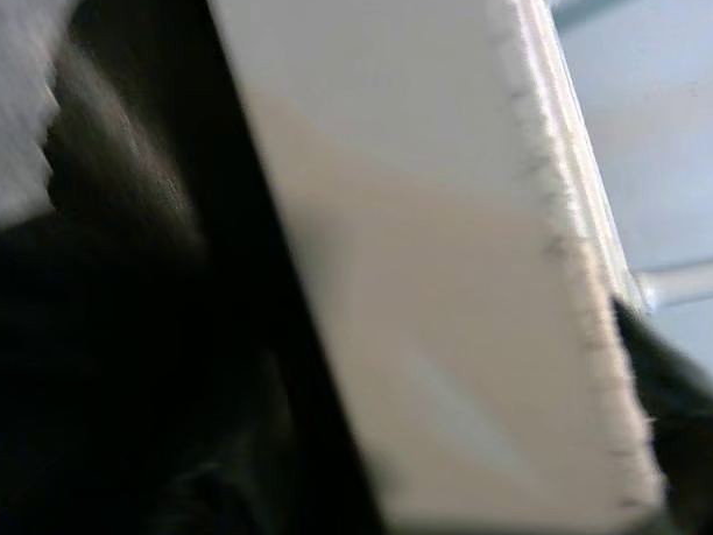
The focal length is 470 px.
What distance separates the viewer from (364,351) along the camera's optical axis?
0.206 feet

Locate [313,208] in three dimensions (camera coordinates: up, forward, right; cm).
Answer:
(0.8, 6.2, -0.6)

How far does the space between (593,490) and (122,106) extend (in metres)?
0.087

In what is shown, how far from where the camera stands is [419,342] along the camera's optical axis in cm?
6.0

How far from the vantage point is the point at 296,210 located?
0.063 metres

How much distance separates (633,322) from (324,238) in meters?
0.047

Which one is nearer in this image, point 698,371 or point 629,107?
point 698,371

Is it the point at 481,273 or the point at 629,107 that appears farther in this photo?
the point at 629,107

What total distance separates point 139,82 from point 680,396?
0.090 metres

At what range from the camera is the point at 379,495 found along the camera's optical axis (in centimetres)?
6.4

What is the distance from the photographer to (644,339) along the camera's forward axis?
6.8cm

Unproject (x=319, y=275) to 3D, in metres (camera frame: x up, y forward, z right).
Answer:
(-0.001, 0.064, -0.005)

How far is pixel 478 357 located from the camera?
0.192 ft

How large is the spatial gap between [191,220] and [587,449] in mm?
67

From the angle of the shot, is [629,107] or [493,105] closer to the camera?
[493,105]

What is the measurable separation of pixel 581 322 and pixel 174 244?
65mm

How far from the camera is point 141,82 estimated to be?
7.4 centimetres

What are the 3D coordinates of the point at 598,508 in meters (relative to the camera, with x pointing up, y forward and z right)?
(-0.029, 0.056, 0.029)

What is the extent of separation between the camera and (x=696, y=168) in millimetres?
462

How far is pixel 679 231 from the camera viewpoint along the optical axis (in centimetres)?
47.0
